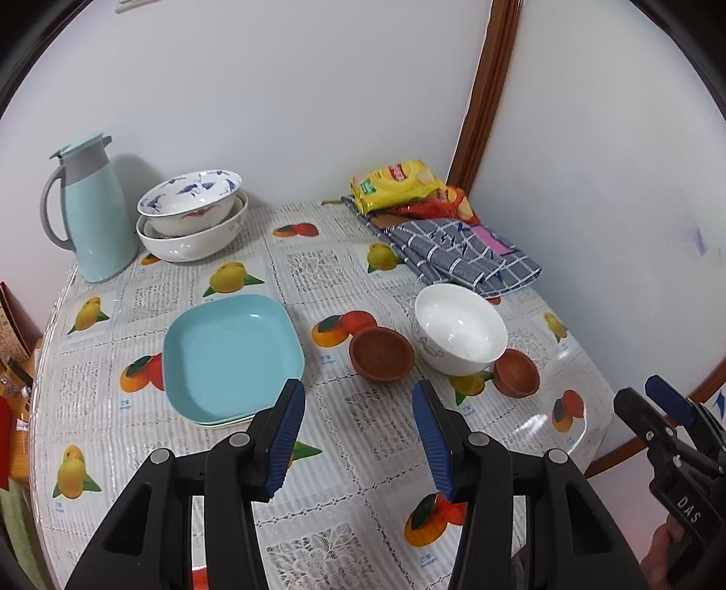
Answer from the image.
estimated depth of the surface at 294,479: 21.6 cm.
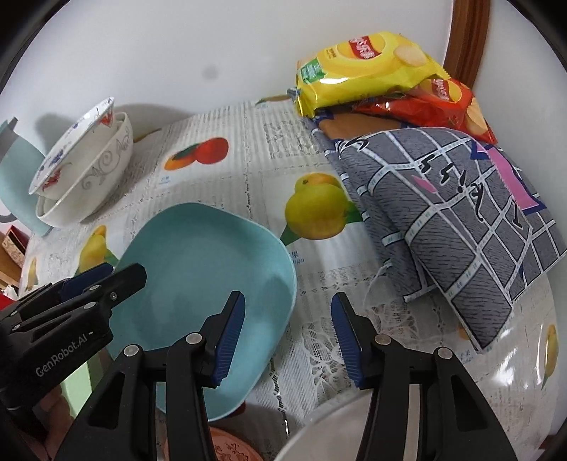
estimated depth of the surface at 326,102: 20.7 cm.
